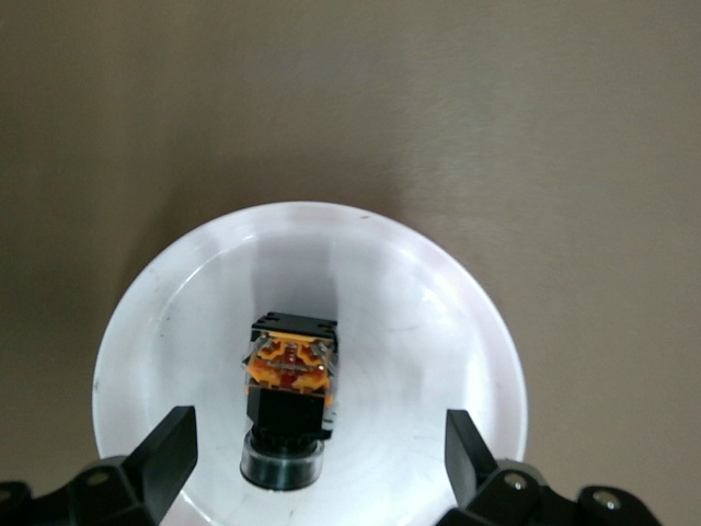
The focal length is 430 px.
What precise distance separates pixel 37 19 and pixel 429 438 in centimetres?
25.4

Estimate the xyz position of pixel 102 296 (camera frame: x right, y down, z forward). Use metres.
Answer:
(-0.117, 0.015, 0.197)

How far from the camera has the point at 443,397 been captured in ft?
0.635

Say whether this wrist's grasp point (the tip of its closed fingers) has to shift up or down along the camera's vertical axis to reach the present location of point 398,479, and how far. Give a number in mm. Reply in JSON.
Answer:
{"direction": "down", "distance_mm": 42}

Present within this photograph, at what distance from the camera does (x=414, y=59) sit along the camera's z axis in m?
0.179

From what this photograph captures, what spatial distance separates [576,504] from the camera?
101 millimetres

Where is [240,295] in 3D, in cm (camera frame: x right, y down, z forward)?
(-5.0, 1.4, 19.0)

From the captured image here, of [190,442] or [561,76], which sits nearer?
[190,442]

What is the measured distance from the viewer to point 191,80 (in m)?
0.183

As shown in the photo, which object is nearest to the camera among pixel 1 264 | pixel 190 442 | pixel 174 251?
pixel 190 442

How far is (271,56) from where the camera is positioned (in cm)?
18.0

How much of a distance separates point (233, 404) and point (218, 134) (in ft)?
0.406

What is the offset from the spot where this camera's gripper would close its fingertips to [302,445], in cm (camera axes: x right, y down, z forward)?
(-1.0, 1.5, 1.1)

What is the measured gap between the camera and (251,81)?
0.182 meters

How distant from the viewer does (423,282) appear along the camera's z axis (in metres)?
0.184

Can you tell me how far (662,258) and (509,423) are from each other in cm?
9.9

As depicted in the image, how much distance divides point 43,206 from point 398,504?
0.709 feet

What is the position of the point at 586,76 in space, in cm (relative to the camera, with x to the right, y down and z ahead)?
(9.8, -8.0, 17.7)

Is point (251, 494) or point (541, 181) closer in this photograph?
point (541, 181)

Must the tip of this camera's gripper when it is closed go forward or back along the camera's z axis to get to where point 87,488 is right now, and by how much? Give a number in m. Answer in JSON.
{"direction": "back", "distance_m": 0.063}

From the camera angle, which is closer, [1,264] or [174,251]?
[174,251]

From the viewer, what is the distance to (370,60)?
0.179 metres

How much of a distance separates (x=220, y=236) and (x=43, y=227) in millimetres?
88

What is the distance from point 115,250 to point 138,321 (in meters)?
0.036

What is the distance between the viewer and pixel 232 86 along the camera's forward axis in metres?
0.183

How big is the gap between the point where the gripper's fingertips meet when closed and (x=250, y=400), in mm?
33

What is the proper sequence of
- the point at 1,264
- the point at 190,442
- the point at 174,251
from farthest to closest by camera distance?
the point at 1,264 → the point at 174,251 → the point at 190,442
